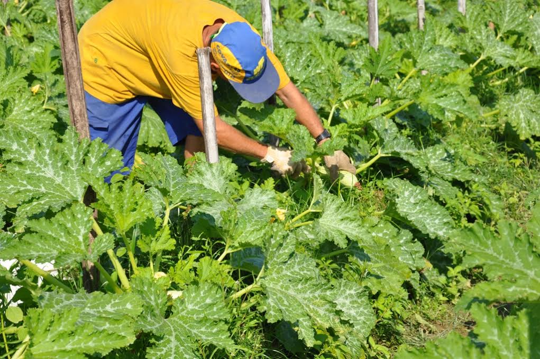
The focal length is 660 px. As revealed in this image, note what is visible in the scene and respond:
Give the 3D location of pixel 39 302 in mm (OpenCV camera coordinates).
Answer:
(-994, 529, 2846)

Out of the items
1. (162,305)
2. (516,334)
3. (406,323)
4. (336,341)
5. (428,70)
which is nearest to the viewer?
(516,334)

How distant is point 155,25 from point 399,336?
252 cm

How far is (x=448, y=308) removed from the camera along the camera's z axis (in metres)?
4.54

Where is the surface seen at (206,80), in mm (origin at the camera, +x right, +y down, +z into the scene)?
(-379, -592, 3934)

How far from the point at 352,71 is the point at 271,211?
2324 mm

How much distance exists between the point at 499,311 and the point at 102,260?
2627 mm

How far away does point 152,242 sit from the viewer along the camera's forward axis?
3234 mm

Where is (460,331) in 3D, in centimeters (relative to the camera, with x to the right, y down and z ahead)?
(124, 99, 429)

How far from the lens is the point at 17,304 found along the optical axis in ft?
10.5

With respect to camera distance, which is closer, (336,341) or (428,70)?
(336,341)

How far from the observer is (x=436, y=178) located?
496cm

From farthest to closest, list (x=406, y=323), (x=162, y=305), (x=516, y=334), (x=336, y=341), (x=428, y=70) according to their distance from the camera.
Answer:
(x=428, y=70) > (x=406, y=323) > (x=336, y=341) > (x=162, y=305) > (x=516, y=334)

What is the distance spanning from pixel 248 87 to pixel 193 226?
3.59 ft

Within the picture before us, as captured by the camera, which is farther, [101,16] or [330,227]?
[101,16]

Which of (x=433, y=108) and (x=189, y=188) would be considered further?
(x=433, y=108)

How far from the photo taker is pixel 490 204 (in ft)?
17.2

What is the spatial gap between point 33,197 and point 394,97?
2907 millimetres

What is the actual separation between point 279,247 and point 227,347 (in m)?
0.71

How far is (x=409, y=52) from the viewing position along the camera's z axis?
5.59 metres

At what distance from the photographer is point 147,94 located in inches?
182

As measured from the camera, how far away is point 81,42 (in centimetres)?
458

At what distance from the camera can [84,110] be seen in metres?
3.34
